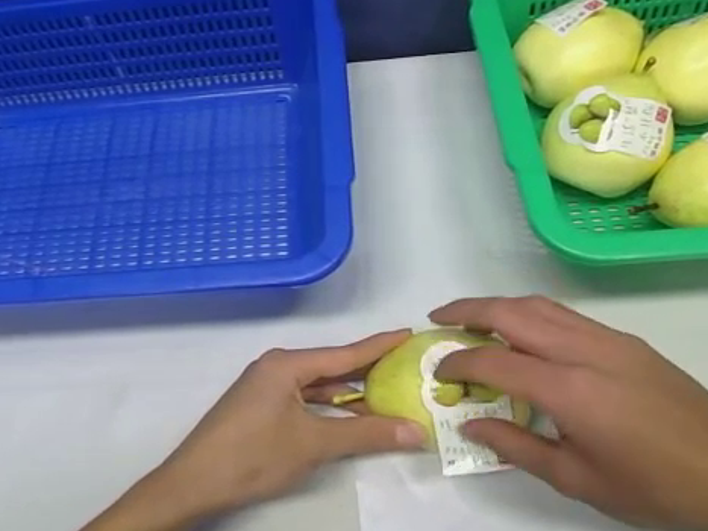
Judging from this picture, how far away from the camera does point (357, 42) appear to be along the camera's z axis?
534mm

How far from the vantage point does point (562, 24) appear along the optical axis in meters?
0.46

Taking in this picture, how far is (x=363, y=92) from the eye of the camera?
1.814 ft

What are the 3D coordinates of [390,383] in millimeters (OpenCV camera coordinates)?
(18, 68, 381)

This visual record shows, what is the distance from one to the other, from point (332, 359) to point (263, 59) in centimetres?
27.9

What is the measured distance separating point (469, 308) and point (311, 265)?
0.268 ft

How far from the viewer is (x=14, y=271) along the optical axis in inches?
19.30

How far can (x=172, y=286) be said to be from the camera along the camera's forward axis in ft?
1.18

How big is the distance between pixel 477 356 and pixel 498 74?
19.3cm

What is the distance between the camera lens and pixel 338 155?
39.4 centimetres

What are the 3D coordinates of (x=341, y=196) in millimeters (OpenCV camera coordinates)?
(-7, -43, 384)

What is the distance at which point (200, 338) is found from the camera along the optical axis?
0.46 m

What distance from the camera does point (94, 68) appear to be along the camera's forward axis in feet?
1.75

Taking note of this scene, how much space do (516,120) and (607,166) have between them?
3.12 inches

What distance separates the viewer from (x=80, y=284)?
1.188 ft

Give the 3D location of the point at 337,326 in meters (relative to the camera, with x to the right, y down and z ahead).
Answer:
(-0.011, 0.042, 0.458)
